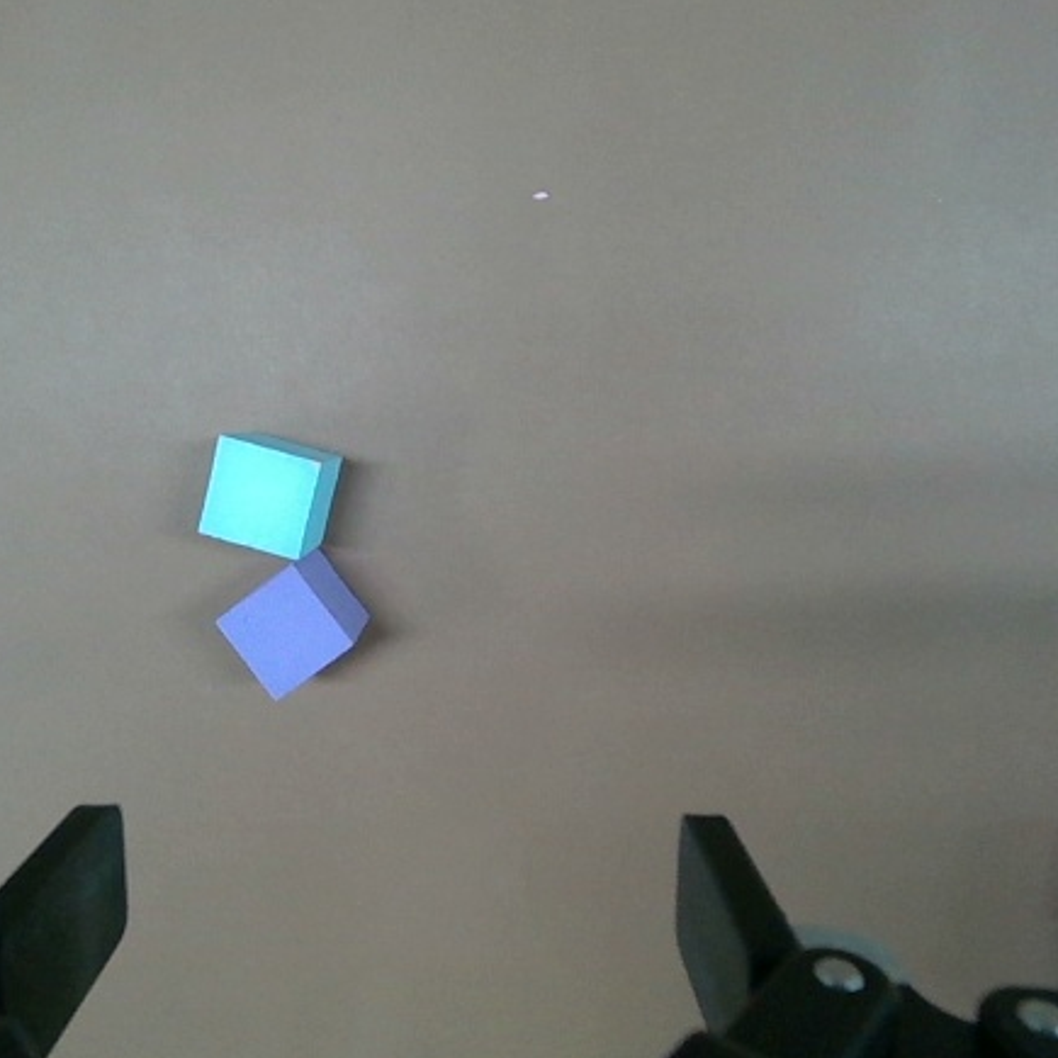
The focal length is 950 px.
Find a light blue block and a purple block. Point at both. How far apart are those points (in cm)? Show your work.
Light blue block: pixel (273, 485), depth ≈ 54.1 cm
Purple block: pixel (300, 618), depth ≈ 54.7 cm
Offset across the image ≈ 7.9 cm
Depth offset = 54.7 - 54.1 = 0.6 cm
Distance = sqrt(offset across the image^2 + depth offset^2) = sqrt(7.9^2 + 0.6^2) = 7.9 cm
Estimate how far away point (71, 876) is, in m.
0.13
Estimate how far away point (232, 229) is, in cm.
58.3
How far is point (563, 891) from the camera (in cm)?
62.0
